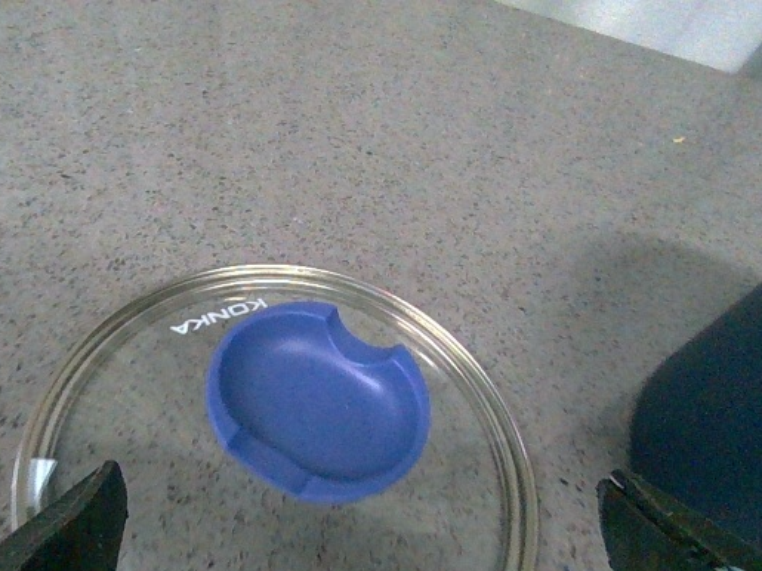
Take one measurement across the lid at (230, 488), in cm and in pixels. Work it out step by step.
Physical size ≈ 16.8 cm
Edges: (12, 488), (533, 488)
Size in pixels = 533 − 12 = 521 px
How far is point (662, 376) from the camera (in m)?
0.22
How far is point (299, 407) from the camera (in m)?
0.16
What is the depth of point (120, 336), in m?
0.21
